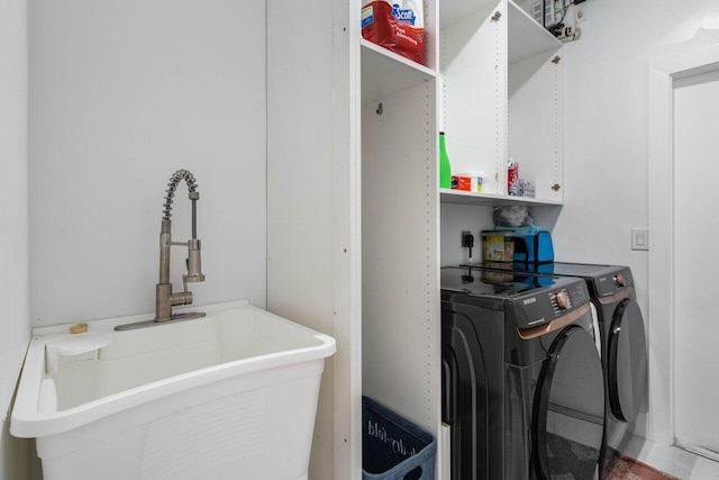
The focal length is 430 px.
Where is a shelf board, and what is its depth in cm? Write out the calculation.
Pixel: (491, 199)
Opposite edges: (439, 196), (562, 204)
Apparent span = √((562 − 439)² + (204 − 196)²) = 123 px
Physical span ≈ 57.1 cm
Distance = focal length × physical span ÷ apparent span = 430 × 57.1 ÷ 123 = 199.6 cm
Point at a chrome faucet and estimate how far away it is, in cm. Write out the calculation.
Pixel: (164, 260)
Opposite edges: (164, 322), (188, 171)
Apparent span = √((188 − 164)² + (322 − 171)²) = 153 px
Physical span ≈ 48.2 cm
Distance = focal length × physical span ÷ apparent span = 430 × 48.2 ÷ 153 = 135.5 cm
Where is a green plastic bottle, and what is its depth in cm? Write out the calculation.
Pixel: (444, 164)
Opposite edges: (442, 132), (446, 188)
Apparent span = √((446 − 442)² + (188 − 132)²) = 56 px
Physical span ≈ 24.2 cm
Distance = focal length × physical span ÷ apparent span = 430 × 24.2 ÷ 56 = 185.8 cm
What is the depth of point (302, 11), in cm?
147.9
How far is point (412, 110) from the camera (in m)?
1.565
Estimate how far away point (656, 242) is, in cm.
224.6
